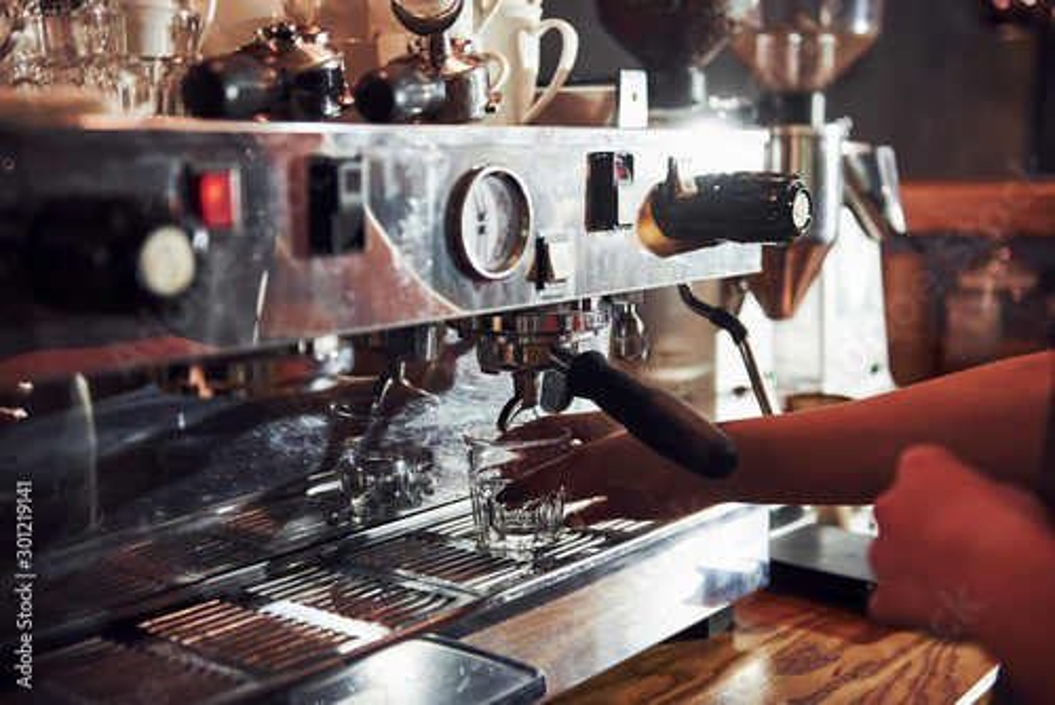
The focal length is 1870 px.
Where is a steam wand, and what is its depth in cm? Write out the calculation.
Location: (737, 338)
Edges: (691, 286), (771, 414)
Apparent size = sqrt((771 - 691)^2 + (414 - 286)^2) = 151 px
Actual size ≈ 11.1 cm
Depth = focal length * actual size / apparent size = 1870 * 11.1 / 151 = 137.5 cm
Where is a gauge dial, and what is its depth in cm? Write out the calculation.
Location: (490, 220)
Edges: (488, 165), (492, 277)
Apparent size = sqrt((492 - 488)^2 + (277 - 165)^2) = 112 px
Actual size ≈ 6.3 cm
Depth = focal length * actual size / apparent size = 1870 * 6.3 / 112 = 105.2 cm
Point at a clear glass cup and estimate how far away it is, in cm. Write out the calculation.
Location: (505, 471)
Edges: (509, 440), (518, 549)
Apparent size = sqrt((518 - 509)^2 + (549 - 440)^2) = 109 px
Actual size ≈ 7.3 cm
Depth = focal length * actual size / apparent size = 1870 * 7.3 / 109 = 125.2 cm
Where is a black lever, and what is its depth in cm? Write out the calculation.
Location: (648, 414)
Edges: (549, 351), (733, 469)
Apparent size = sqrt((733 - 549)^2 + (469 - 351)^2) = 219 px
Actual size ≈ 12.4 cm
Depth = focal length * actual size / apparent size = 1870 * 12.4 / 219 = 105.9 cm
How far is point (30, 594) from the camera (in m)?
1.085
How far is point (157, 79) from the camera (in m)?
1.111
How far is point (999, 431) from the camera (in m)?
1.206
